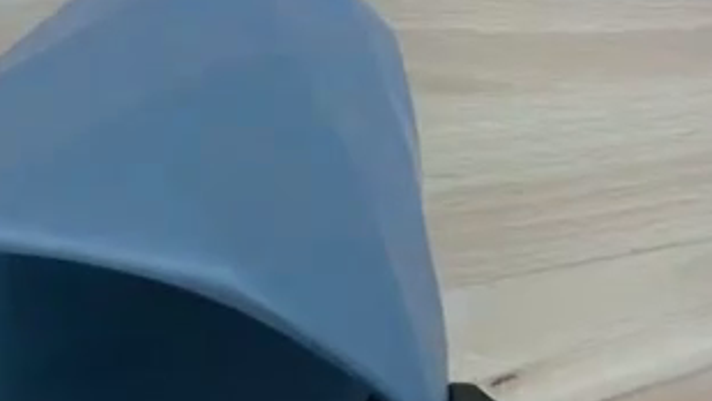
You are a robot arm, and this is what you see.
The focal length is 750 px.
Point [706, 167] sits 226 millimetres from the camera.
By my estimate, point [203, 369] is 157 millimetres from the camera.
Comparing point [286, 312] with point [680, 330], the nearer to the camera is point [286, 312].
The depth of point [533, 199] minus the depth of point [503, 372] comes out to -65 millimetres.
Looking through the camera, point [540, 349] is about 280 millimetres away.
